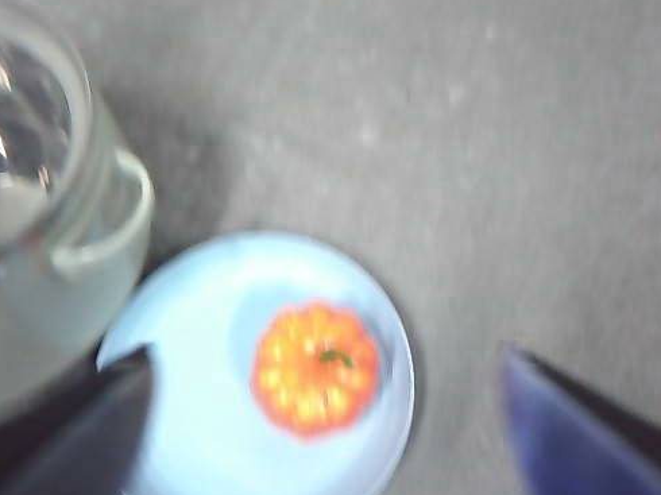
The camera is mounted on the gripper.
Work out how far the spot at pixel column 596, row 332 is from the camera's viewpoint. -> About 42.7 cm.
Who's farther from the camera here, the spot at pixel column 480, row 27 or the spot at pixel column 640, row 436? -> The spot at pixel column 480, row 27.
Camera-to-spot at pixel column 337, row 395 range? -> About 35.3 cm.
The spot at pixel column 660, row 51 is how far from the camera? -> About 55.6 cm.
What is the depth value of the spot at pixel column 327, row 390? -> About 35.2 cm.
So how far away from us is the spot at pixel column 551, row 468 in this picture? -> About 10.9 cm.
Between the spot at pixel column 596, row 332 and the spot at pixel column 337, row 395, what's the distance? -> About 19.8 cm.
